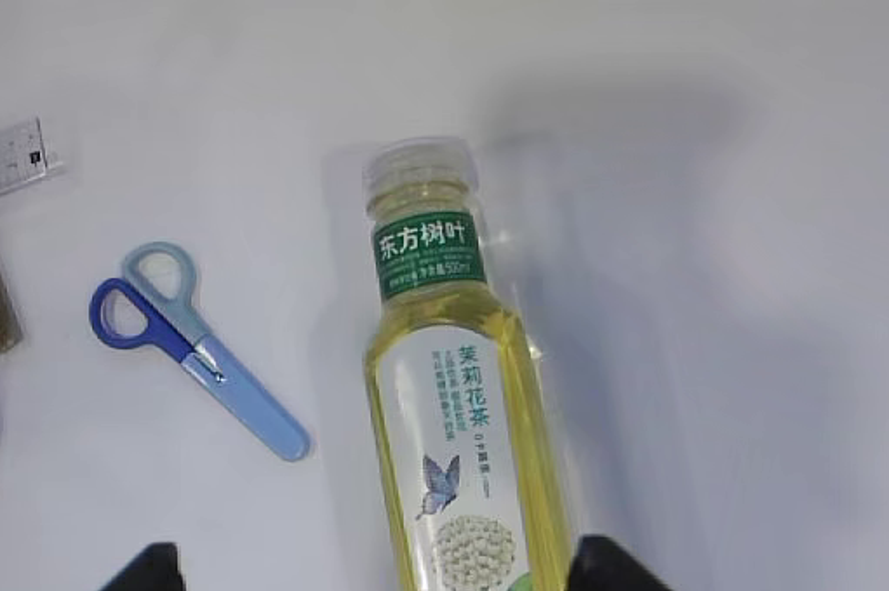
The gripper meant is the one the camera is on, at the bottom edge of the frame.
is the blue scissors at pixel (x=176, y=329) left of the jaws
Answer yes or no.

Yes.

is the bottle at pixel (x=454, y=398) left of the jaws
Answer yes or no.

No.

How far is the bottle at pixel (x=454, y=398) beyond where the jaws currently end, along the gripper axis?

Projected onto the approach axis, the distance from the fingertips to the bottle at pixel (x=454, y=398) comes to 16.2 cm.

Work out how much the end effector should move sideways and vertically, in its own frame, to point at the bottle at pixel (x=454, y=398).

Aligning the claw with the bottle at pixel (x=454, y=398) in the gripper's own frame takes 3.1 cm right and 5.1 cm down.

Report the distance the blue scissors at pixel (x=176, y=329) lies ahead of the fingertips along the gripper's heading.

The gripper's remaining advance to be level with the blue scissors at pixel (x=176, y=329) is 25.8 cm.

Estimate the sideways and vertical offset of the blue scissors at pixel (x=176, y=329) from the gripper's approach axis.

To line the gripper up with the blue scissors at pixel (x=176, y=329) in its own frame, it should move 8.2 cm left and 6.1 cm down.

